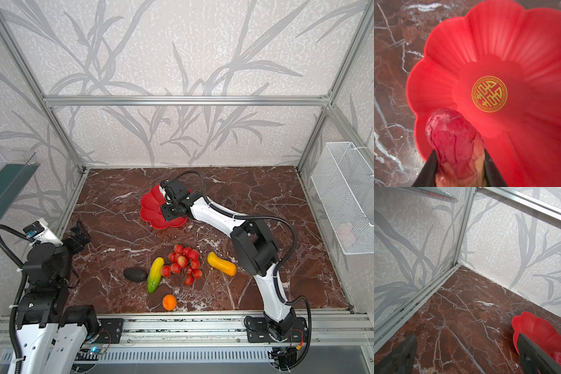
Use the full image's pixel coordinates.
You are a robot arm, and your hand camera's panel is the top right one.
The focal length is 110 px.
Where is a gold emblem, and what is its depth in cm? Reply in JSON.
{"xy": [489, 94], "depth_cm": 19.0}
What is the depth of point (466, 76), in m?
0.204
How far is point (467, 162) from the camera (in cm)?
7.1
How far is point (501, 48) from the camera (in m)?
0.188
